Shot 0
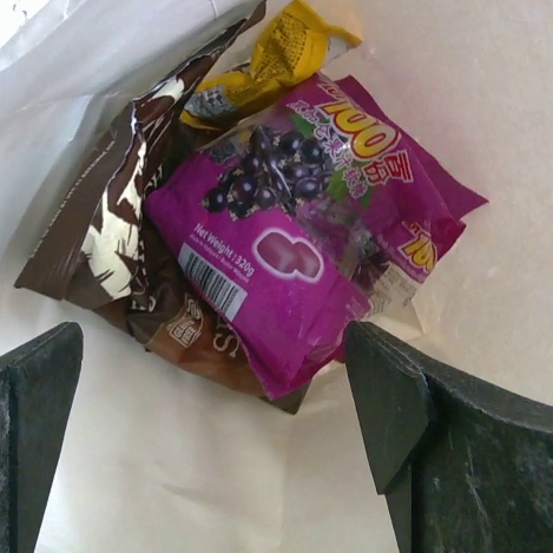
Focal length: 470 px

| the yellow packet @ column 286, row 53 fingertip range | 182mm |
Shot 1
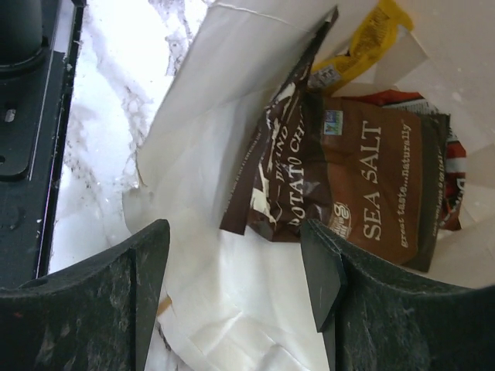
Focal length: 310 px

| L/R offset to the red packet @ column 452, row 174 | 219mm right |
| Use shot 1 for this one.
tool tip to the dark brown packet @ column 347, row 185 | 174mm |
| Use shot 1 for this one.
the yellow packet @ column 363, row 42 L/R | Right |
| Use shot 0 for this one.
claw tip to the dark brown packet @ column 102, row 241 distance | 65mm |
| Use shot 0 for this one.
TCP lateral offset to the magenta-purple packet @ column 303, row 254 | 45mm right |
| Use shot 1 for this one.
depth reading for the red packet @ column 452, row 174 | 310mm |
